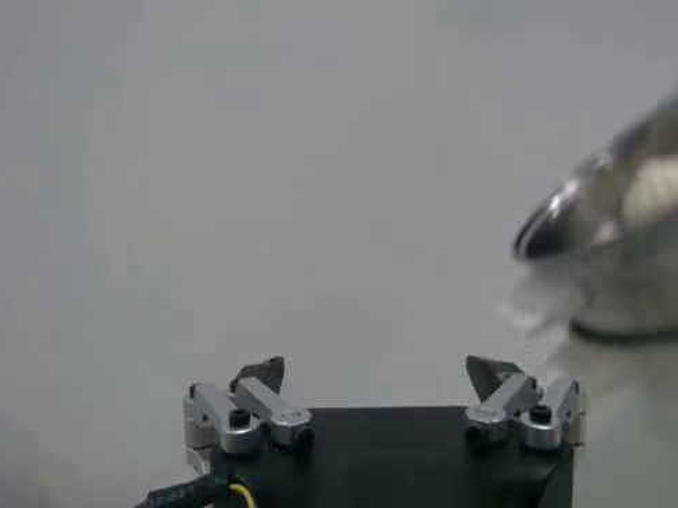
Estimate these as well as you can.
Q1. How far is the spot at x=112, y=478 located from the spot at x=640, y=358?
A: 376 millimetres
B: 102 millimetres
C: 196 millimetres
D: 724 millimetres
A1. D: 724 millimetres

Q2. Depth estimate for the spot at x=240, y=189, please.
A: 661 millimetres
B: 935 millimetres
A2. A: 661 millimetres

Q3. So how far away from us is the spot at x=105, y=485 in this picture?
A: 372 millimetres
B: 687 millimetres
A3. B: 687 millimetres

